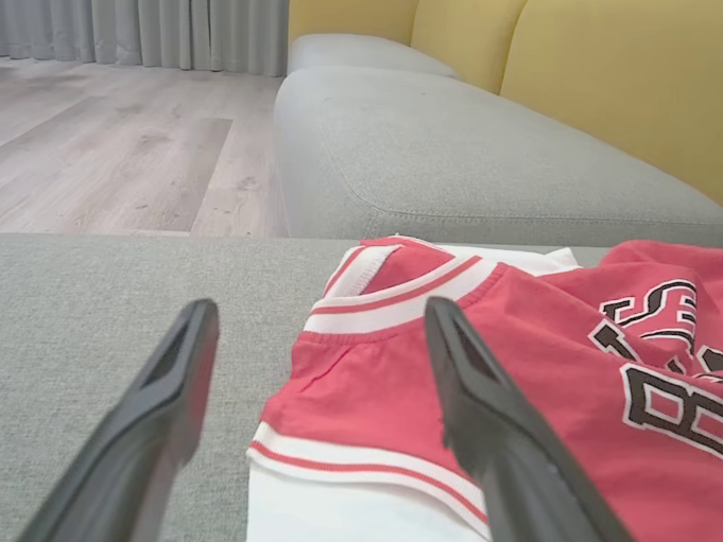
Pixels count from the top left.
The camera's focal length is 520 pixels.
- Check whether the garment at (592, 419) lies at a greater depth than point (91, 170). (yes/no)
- no
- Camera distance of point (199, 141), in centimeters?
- 191.7cm from the camera.
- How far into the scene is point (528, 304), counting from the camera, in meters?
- Approximately 0.245m.
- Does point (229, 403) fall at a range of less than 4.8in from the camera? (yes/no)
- no
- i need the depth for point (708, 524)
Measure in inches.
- 7.8in from the camera.
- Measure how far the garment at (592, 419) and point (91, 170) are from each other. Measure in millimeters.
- About 1635mm apart.
